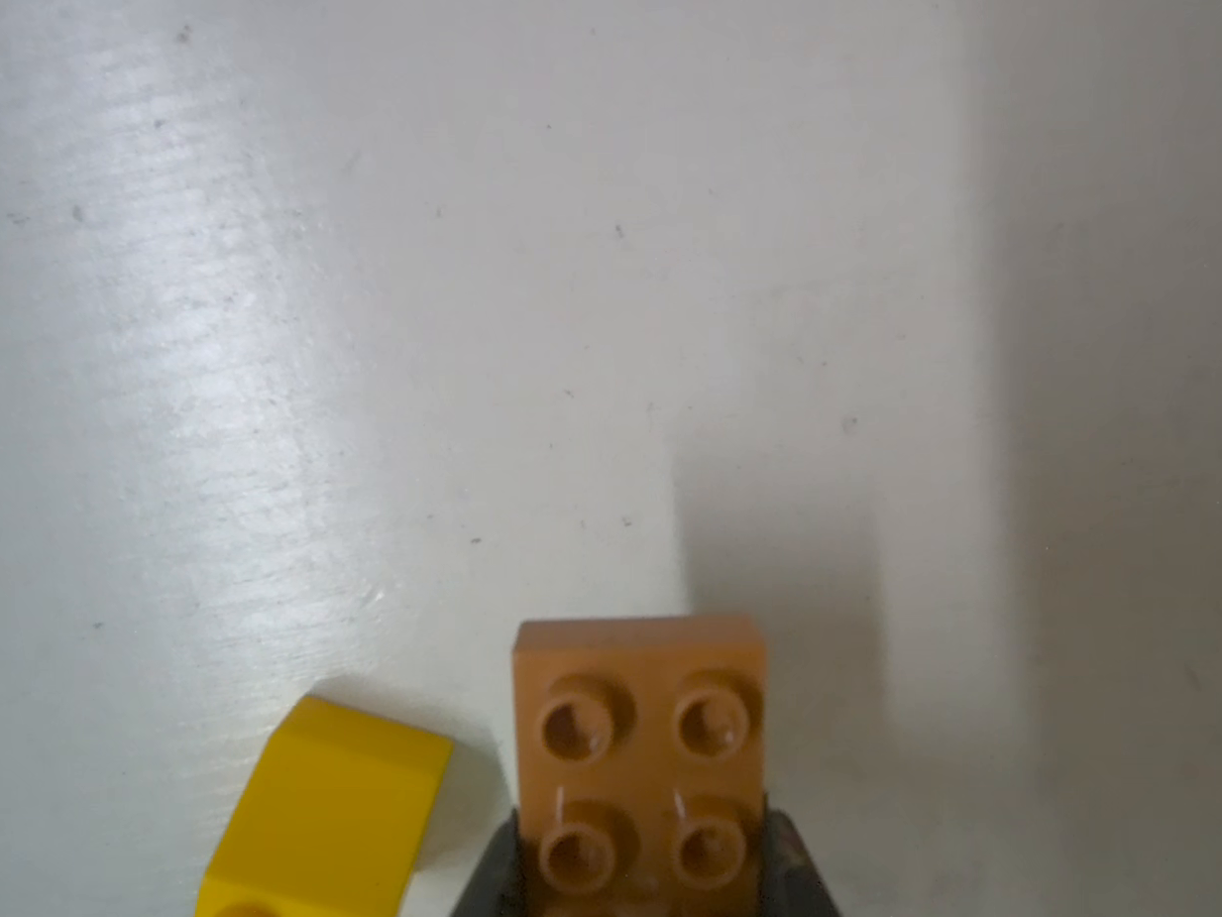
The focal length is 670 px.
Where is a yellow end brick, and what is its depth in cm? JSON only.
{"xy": [299, 900], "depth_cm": 10.9}
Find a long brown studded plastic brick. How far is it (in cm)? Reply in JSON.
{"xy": [636, 694], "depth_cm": 8.5}
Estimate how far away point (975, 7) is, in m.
0.117
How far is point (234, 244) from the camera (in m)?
0.116
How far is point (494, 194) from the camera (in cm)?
11.7
